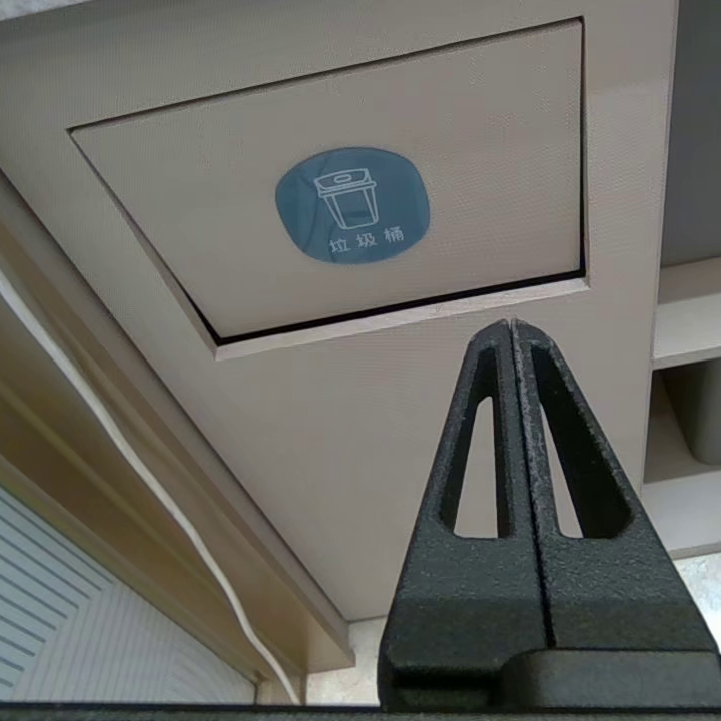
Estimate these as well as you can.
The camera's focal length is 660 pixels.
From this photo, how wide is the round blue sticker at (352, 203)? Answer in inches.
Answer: The round blue sticker at (352, 203): about 3.9 inches.
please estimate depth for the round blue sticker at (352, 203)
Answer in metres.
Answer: About 0.442 metres.
